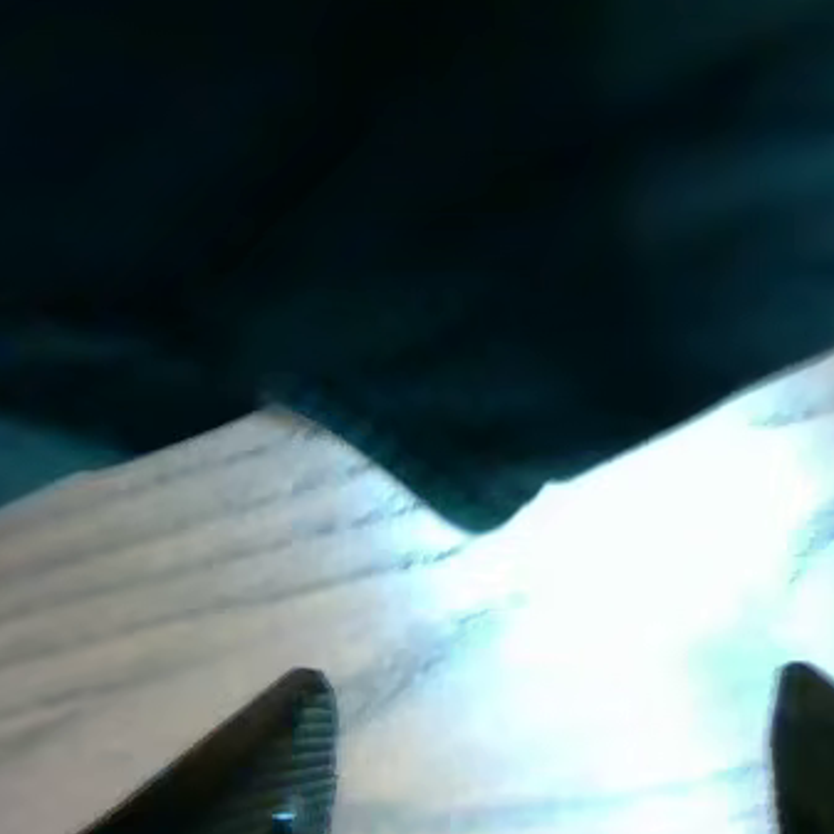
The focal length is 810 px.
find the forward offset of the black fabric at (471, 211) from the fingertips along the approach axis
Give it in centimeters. 3.8
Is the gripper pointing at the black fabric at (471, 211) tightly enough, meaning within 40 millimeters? No
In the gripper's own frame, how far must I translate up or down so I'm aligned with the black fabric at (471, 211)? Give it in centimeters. 5.0 up
